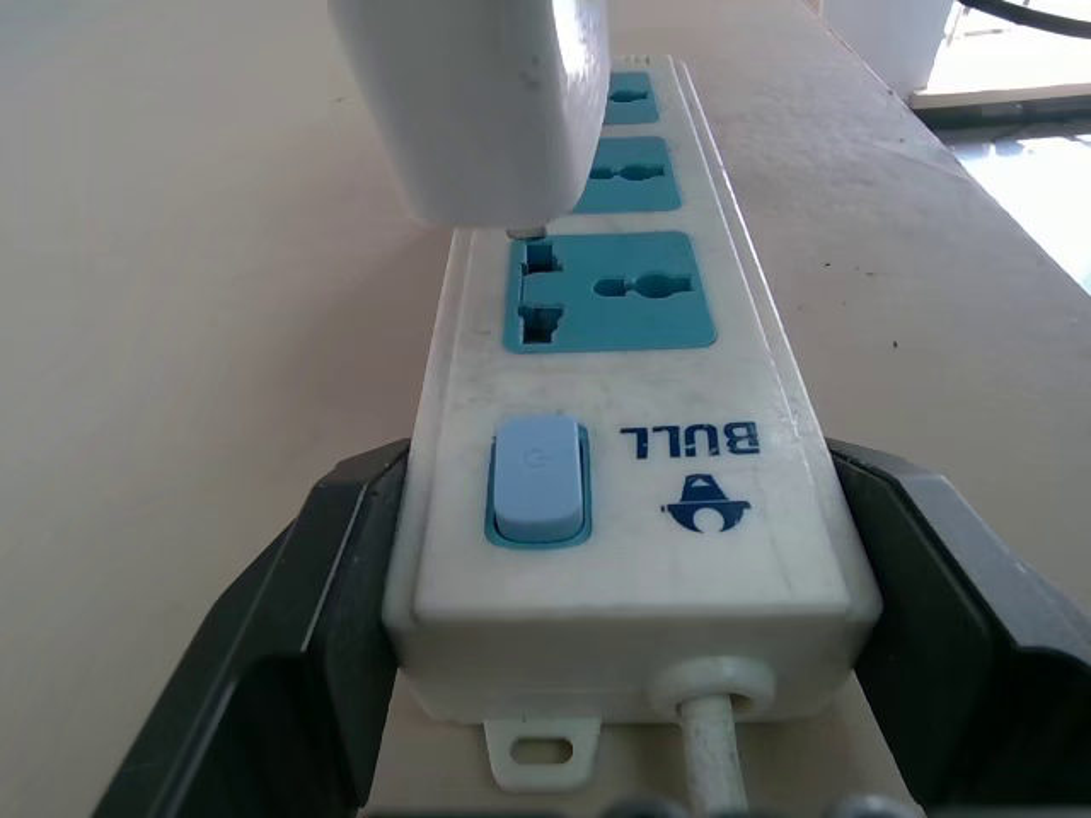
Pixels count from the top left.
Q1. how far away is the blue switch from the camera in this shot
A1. Judging by eye, the blue switch is 84 mm from the camera.

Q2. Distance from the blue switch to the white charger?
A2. The real-world distance between the white charger and the blue switch is approximately 43 mm.

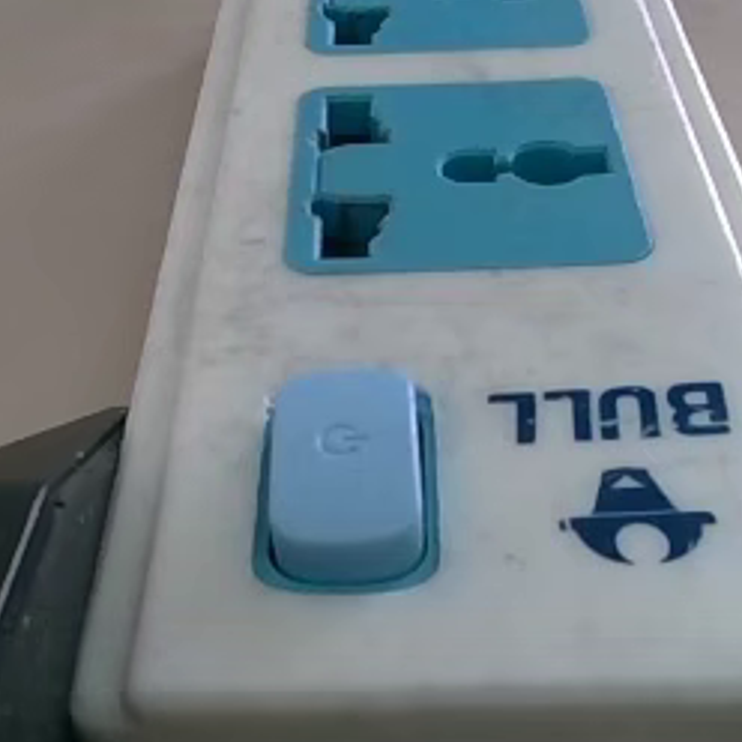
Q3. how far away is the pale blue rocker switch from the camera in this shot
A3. Judging by eye, the pale blue rocker switch is 83 mm from the camera.

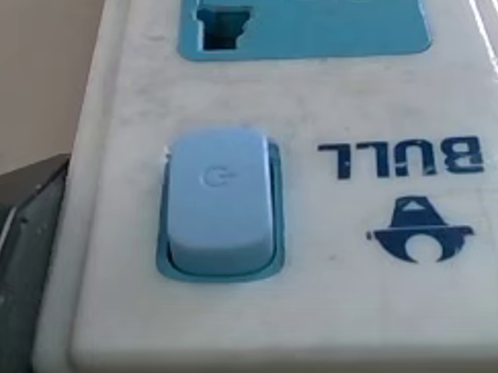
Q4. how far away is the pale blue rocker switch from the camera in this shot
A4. Judging by eye, the pale blue rocker switch is 83 mm from the camera.

